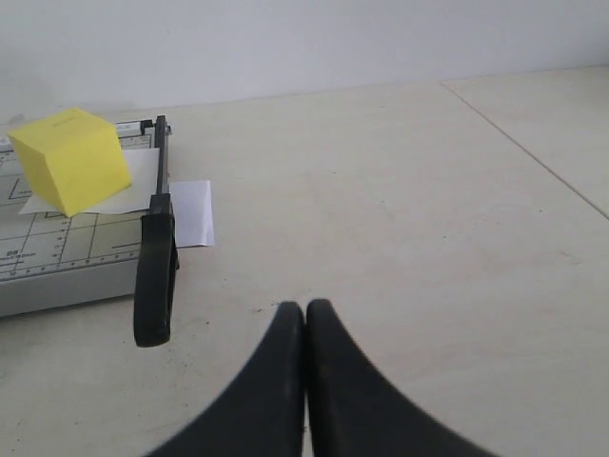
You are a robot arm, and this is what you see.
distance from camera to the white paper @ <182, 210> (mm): 453
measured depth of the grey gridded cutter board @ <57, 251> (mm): 354
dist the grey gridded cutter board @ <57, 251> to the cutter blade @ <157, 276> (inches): 4.6
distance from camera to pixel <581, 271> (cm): 37.4
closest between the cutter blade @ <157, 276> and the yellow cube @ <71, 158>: cutter blade
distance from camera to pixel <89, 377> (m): 0.309
